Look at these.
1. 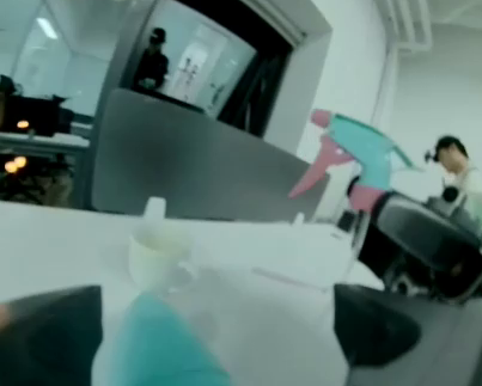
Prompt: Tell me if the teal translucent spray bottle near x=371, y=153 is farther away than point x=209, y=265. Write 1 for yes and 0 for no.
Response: 0

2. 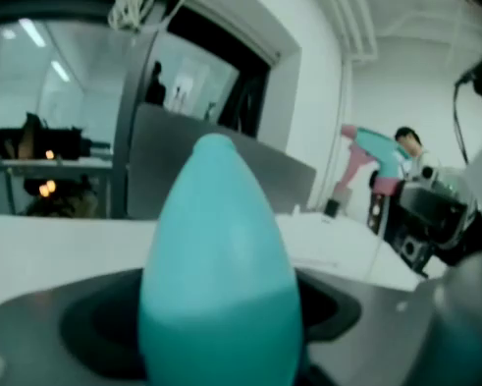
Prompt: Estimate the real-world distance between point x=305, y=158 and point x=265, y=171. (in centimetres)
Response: 72.2 cm.

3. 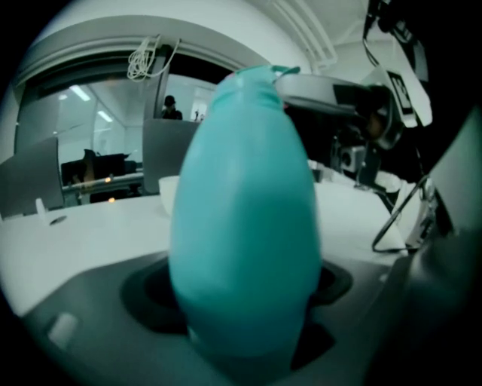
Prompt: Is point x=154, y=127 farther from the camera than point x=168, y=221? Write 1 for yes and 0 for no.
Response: 1

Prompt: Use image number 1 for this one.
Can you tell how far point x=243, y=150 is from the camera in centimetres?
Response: 43.5 cm.

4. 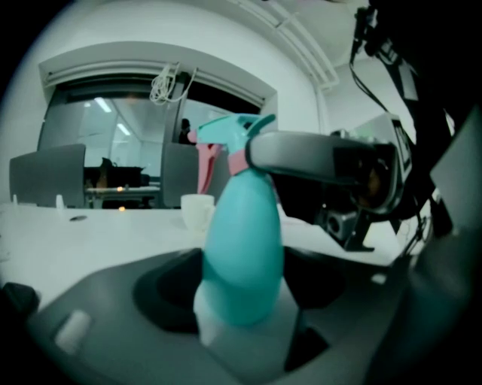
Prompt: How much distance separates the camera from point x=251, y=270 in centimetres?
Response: 6.2 cm.

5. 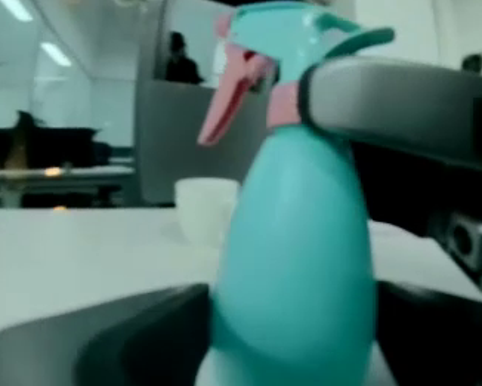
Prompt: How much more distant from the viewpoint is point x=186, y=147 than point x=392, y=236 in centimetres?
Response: 14.6 cm.

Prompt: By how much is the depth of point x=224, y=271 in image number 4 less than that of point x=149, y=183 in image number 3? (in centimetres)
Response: 23.9 cm.

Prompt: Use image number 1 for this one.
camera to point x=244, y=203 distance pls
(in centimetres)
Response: 50.9 cm.

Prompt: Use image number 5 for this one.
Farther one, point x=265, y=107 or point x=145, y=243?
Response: Point x=265, y=107.

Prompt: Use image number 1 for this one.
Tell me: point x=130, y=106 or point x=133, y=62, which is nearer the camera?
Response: Point x=130, y=106.

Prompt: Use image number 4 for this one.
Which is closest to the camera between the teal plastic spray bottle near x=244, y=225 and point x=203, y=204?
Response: The teal plastic spray bottle near x=244, y=225.

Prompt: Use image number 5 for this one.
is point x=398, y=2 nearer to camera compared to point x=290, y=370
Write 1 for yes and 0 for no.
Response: 0

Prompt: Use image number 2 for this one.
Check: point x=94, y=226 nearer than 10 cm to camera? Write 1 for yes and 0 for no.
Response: 0

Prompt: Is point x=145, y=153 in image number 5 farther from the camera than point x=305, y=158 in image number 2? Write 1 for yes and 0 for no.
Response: 0

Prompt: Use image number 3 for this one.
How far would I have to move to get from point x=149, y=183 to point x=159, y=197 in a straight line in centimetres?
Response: 5.7 cm.

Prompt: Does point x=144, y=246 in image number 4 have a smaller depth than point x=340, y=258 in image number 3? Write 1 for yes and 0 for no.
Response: 0

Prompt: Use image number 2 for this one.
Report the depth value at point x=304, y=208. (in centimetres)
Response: 77.2 cm.

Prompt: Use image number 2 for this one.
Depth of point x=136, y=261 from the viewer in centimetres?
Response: 18.0 cm.

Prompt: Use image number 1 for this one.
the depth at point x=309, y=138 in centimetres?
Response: 86.4 cm.

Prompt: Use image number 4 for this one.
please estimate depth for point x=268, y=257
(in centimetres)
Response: 6.7 cm.

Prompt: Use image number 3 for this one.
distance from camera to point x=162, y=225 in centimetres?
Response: 18.3 cm.

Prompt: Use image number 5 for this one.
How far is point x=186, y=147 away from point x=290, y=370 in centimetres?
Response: 42.2 cm.

